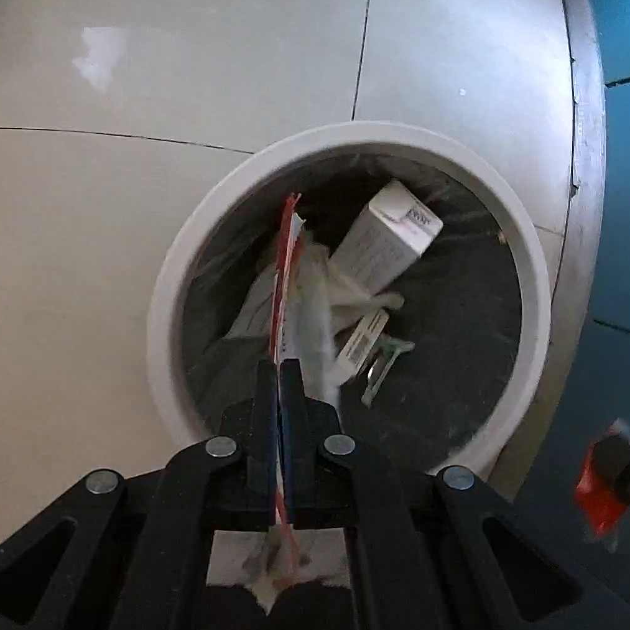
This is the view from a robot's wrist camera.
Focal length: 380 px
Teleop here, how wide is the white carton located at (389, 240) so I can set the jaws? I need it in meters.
About 0.049 meters.
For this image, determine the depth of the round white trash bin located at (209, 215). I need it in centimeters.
About 20.1 centimeters.
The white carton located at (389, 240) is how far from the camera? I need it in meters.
About 0.245 meters.
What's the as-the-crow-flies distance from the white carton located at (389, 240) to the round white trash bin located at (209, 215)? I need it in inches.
About 4.7 inches.
